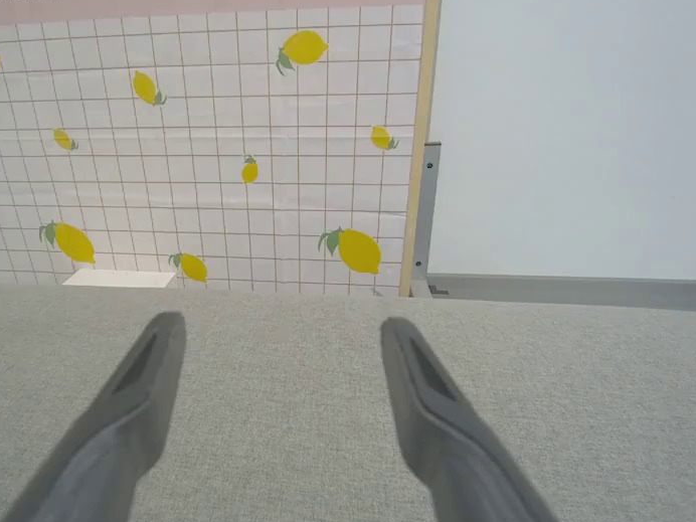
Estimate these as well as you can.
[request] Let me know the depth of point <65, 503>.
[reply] 5.7 centimeters.
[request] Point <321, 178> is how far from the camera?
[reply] 90.4 centimeters.
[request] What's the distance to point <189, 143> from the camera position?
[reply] 88.2 centimeters.
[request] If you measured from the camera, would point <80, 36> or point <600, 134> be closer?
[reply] Point <80, 36>.
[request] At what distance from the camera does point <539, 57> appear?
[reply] 97.5 centimeters.
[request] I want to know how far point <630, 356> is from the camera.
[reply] 38.1 centimeters.
